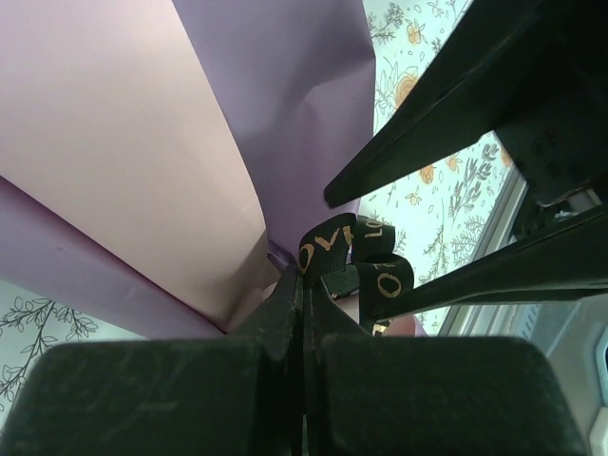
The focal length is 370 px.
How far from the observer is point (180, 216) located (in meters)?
0.109

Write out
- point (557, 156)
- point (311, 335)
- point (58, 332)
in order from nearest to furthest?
point (311, 335)
point (557, 156)
point (58, 332)

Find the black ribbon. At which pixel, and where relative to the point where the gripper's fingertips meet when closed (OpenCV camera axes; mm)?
[372,277], offset (26, 0, -10)

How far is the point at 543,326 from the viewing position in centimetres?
44.2

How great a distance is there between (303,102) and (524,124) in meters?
0.089

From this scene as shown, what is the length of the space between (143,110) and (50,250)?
46 millimetres

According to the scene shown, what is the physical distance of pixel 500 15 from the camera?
9.8 cm

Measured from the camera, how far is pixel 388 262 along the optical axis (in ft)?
0.511

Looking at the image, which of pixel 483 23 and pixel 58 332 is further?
pixel 58 332

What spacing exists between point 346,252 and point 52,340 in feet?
0.413

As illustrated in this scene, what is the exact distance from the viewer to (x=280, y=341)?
7.6cm

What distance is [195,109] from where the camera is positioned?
0.098 meters

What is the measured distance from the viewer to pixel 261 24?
155 millimetres

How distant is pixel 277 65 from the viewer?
157 millimetres

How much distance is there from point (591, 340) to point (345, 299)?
585 mm

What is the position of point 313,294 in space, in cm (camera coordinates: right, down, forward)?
(0.4, 2.0, 11.0)

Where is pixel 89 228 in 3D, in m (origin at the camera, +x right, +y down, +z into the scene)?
(-0.054, 0.000, 0.094)

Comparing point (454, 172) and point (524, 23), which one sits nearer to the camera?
point (524, 23)
